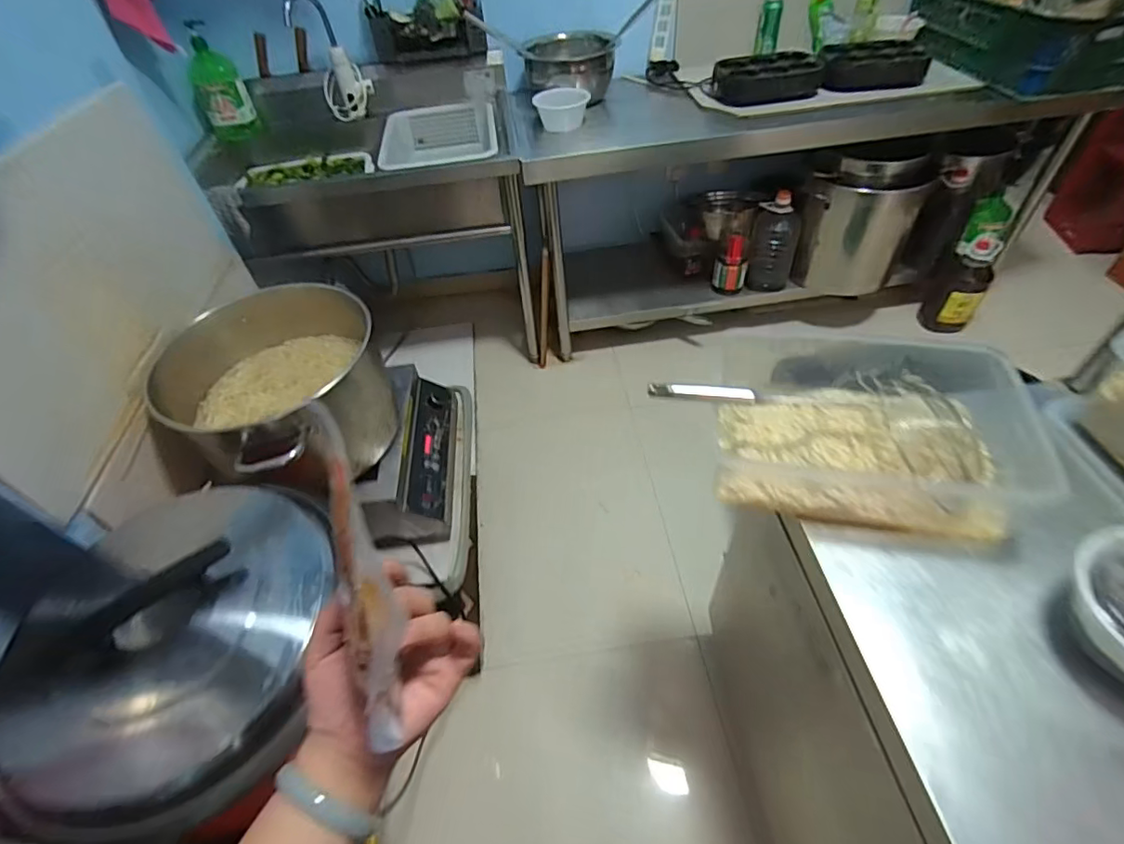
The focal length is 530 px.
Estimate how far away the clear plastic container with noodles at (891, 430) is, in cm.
69.9
